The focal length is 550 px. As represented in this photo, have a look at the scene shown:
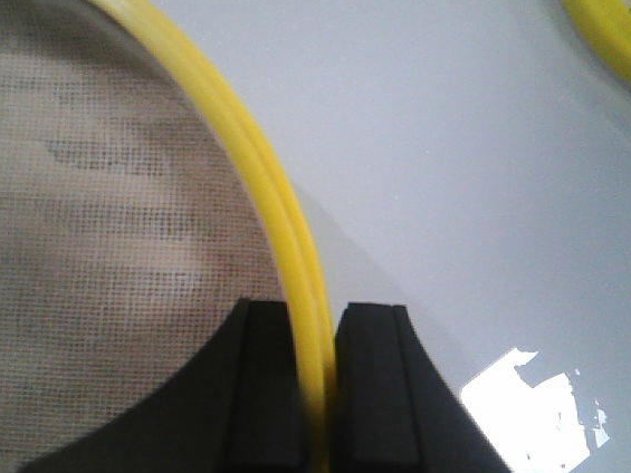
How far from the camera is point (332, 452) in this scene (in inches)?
3.34

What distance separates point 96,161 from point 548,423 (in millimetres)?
216

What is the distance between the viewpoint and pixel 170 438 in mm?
71

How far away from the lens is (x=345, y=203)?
0.865ft

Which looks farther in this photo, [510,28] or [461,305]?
[510,28]

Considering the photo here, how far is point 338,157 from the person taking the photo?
0.880ft

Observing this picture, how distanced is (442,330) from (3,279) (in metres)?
0.177

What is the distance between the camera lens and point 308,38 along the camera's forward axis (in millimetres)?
281

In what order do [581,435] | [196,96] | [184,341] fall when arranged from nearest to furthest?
[196,96]
[184,341]
[581,435]

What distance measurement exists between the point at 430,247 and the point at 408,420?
187 millimetres

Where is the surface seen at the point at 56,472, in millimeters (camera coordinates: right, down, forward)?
(-29, 27, 63)

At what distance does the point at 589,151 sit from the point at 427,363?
22.4cm

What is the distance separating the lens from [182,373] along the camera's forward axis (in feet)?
0.284

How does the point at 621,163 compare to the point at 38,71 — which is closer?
the point at 38,71

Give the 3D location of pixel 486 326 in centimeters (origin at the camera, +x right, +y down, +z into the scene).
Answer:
(7.9, 4.1, 25.4)

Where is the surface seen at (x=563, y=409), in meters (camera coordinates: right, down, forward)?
(0.111, 0.078, 0.248)

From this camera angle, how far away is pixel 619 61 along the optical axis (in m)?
0.277

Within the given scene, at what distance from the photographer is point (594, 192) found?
270 mm

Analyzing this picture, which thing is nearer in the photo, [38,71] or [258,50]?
[38,71]

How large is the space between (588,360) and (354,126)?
0.155 metres

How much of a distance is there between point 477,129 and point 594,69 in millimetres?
73

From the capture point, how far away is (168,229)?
0.541ft

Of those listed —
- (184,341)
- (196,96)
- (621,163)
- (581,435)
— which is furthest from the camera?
(621,163)
